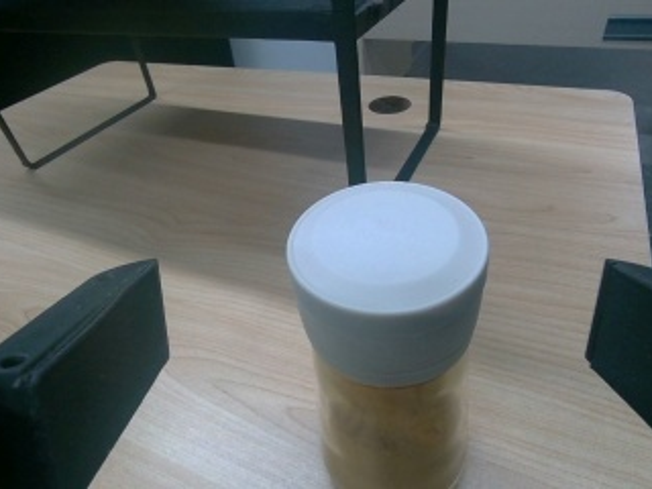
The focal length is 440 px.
1. Where in the image can you see the white cap?
(388, 306)
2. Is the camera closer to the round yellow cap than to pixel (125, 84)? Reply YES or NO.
not in the image
